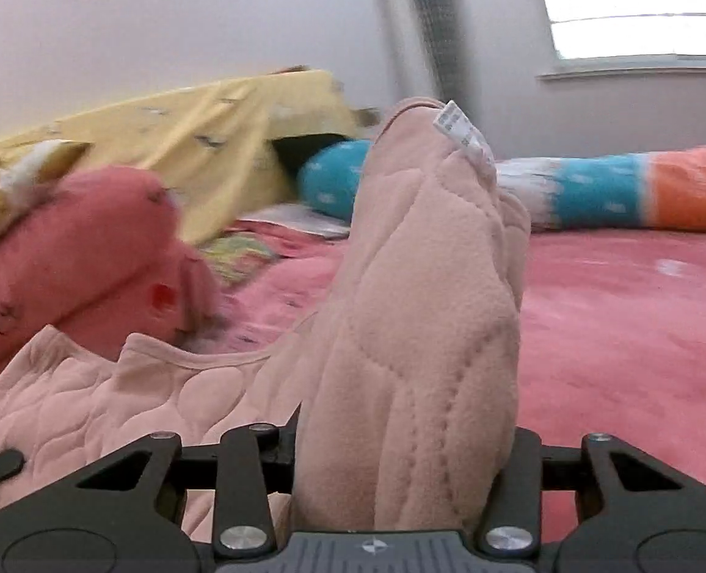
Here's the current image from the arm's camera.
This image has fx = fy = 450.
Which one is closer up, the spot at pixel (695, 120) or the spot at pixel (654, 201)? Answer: spot at pixel (654, 201)
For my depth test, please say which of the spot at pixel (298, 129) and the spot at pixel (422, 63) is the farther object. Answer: spot at pixel (422, 63)
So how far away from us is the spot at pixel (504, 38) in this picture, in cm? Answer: 212
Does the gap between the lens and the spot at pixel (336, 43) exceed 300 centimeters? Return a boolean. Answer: false
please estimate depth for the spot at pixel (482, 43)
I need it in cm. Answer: 220
